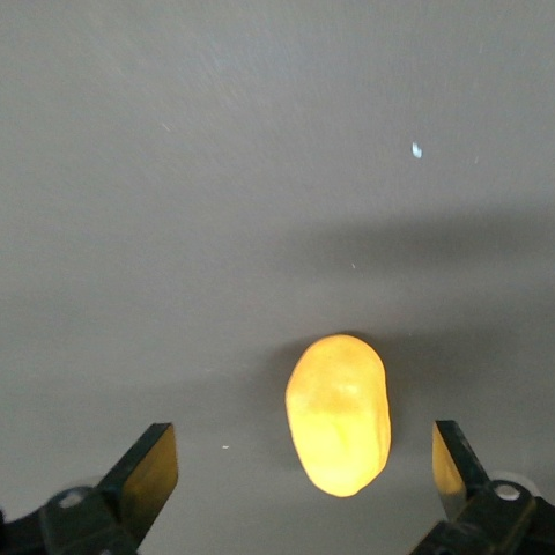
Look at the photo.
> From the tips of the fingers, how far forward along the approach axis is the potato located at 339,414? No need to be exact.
Ignoring sideways offset, the potato located at 339,414 is ahead of the fingertips along the gripper's pointing direction by 7 cm.
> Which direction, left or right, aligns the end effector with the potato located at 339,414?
Relative to my fingers, the potato located at 339,414 is on my right.
